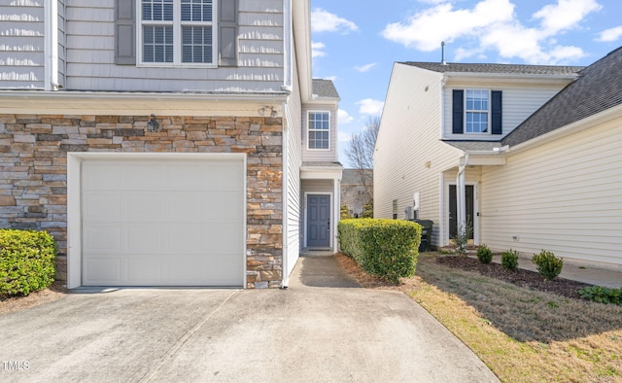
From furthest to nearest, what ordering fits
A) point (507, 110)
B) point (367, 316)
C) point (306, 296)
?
point (507, 110), point (306, 296), point (367, 316)

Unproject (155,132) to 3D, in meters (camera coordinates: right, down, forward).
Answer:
(-2.51, -0.94, 5.32)

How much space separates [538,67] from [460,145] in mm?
6066

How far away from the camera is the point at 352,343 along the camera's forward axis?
10.8 ft

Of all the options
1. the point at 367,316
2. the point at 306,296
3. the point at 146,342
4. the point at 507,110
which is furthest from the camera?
the point at 507,110

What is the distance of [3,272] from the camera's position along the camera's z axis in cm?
437

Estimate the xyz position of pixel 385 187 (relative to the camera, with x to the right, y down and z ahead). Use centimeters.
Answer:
(409, -24, 1823)

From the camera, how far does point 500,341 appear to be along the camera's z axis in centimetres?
329

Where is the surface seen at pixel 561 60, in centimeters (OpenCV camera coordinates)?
(1025, -536, 1357)

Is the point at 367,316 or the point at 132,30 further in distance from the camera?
the point at 132,30

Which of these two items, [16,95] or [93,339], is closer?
[93,339]

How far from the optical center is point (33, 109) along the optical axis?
522 centimetres

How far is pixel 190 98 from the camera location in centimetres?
506

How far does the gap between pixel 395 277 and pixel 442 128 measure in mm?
6703

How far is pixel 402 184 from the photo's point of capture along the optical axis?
15.0 meters

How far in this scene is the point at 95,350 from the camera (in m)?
3.12

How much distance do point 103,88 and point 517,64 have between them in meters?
14.4

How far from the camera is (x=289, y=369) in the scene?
2.79 metres

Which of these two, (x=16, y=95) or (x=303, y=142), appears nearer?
(x=16, y=95)

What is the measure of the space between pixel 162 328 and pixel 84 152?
3.36 m

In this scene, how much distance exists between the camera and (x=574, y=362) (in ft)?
9.43

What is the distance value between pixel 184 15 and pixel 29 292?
479 centimetres

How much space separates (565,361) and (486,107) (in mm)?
9520
